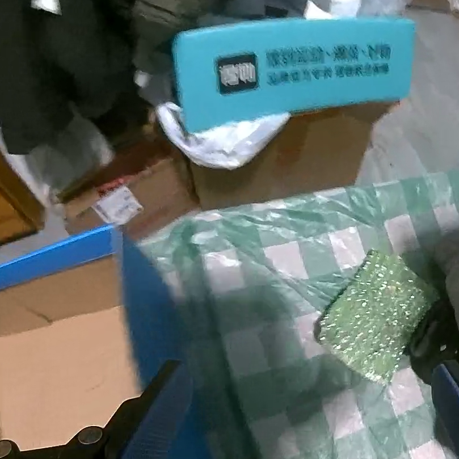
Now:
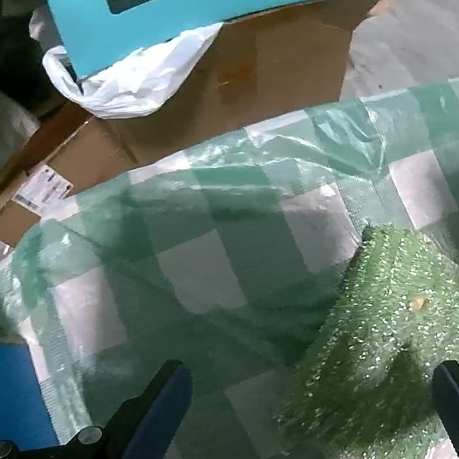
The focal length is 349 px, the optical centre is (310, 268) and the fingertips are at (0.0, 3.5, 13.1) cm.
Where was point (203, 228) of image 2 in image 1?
[289, 239]
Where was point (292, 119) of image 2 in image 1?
[338, 191]
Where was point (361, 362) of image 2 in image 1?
[361, 310]
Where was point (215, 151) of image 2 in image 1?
[298, 202]
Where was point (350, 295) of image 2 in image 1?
[358, 281]
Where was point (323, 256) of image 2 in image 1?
[346, 261]
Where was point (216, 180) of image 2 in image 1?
[298, 217]
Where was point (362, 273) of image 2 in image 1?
[366, 271]
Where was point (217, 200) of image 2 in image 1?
[297, 227]
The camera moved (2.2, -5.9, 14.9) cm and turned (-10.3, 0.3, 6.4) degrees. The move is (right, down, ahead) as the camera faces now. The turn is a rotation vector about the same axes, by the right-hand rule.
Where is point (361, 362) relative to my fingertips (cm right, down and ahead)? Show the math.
Match in image 1: (361, 310)
Lens distortion: small
Without the rotation = (361, 310) rotated by (10.3, -0.3, -6.4) degrees = (360, 241)
Disparity in y = 241 - 362 = -121 px
Pixels from centre = 241 - 268 = -27 px
Depth = (focal length * move down - pixels from centre * move ahead) / disparity = (349 * (-5.9) - (-27) * 14.9) / (-121) = (-2059.1 - (-402.3)) / (-121) = -1656.8 / (-121) = 13.7 cm
Right of the camera = (x - centre x) * depth / focal length = (361 - 310) * 13.7 / 349 = 2.0 cm
Down from the camera = (y - centre y) * depth / focal length = (362 - 268) * 13.7 / 349 = 3.7 cm
From the fingertips = (right, down, depth) - fingertips = (2.0, 3.7, 13.7) - (0.0, 3.5, 13.1) = (2.0, 0.2, 0.6) cm
Would the fingertips close on that exact spot? maybe
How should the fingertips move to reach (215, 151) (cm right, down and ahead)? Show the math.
Match in image 1: (298, 202)
Lens distortion: too large to triangulate
Estimated depth: about 14.8 cm
Right of the camera: about -4.3 cm
Down from the camera: about -5.3 cm
From the fingertips = (right, down, depth) - fingertips = (-4.3, -5.3, 14.8) - (0.0, 3.5, 13.1) = (-4.3, -8.8, 1.7) cm
Would the fingertips close on that exact spot? no
